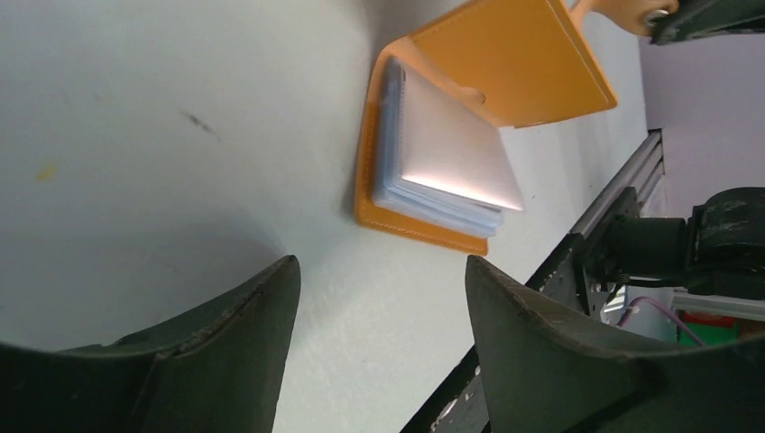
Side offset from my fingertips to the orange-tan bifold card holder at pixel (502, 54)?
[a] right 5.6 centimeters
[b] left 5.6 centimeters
a
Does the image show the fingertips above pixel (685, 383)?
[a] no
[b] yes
b
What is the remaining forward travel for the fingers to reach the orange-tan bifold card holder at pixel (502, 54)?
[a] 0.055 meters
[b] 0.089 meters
b
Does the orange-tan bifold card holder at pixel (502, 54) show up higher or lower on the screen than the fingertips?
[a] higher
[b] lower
a
